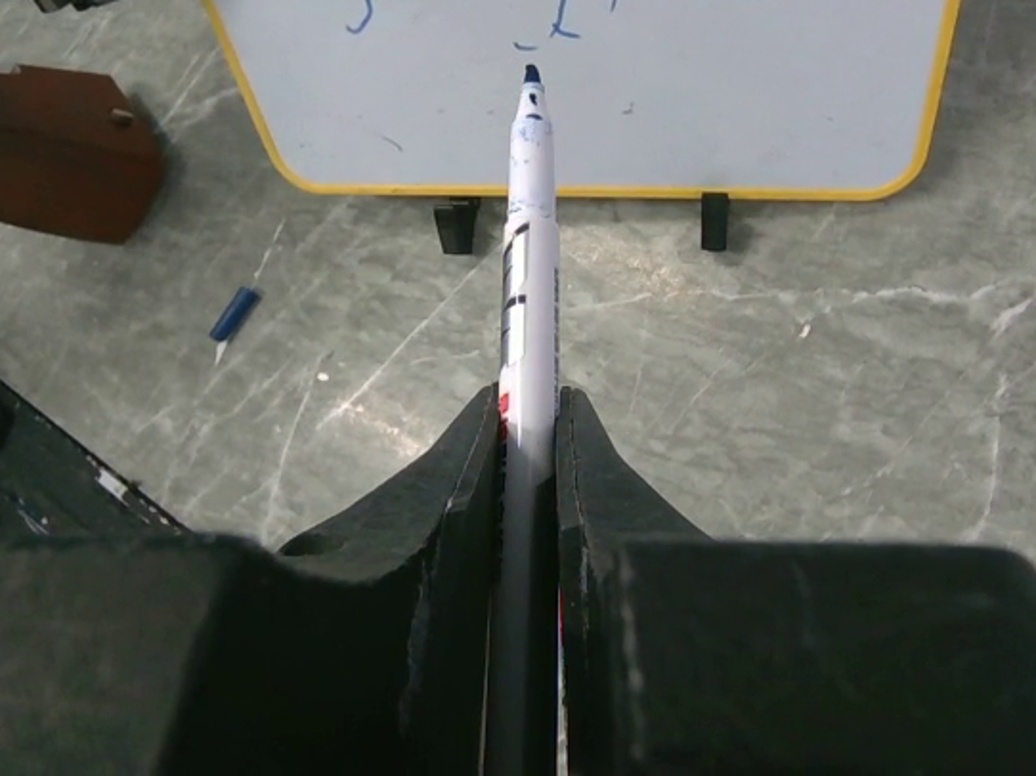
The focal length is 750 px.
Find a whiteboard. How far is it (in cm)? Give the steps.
Location: (733, 21)
Edges: (216, 28), (952, 28)
Apparent size = 952 − 216 = 736 px
Real size ≈ 35.1 cm
Depth = focal length × real size ÷ apparent size = 750 × 35.1 ÷ 736 = 35.8 cm
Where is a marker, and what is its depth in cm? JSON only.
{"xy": [520, 700], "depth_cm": 10.3}
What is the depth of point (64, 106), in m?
0.47
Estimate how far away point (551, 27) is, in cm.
35.3
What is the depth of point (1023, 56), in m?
0.36
